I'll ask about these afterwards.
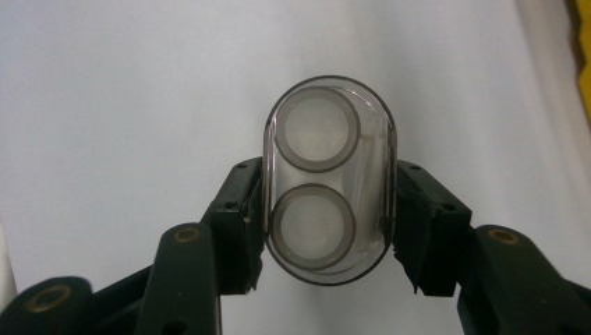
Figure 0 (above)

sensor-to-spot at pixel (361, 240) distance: 7.7 centimetres
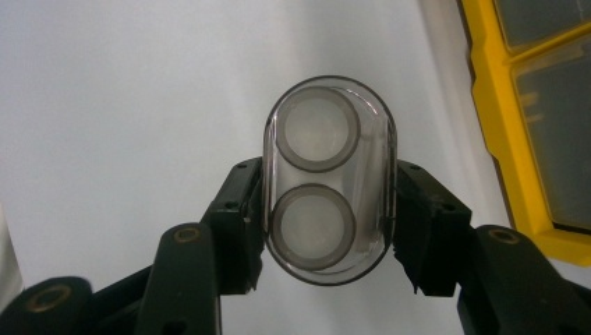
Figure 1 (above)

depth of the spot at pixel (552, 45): 17.8 centimetres
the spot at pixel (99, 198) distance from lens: 19.8 centimetres
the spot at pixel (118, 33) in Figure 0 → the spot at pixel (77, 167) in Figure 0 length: 7.7 centimetres
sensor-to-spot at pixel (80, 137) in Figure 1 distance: 19.8 centimetres
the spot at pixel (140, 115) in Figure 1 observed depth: 20.3 centimetres
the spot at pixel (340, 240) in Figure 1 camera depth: 7.8 centimetres
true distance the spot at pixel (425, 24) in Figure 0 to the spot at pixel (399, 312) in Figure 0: 16.9 centimetres
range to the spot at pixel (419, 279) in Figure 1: 7.4 centimetres
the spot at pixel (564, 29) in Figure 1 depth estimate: 17.1 centimetres
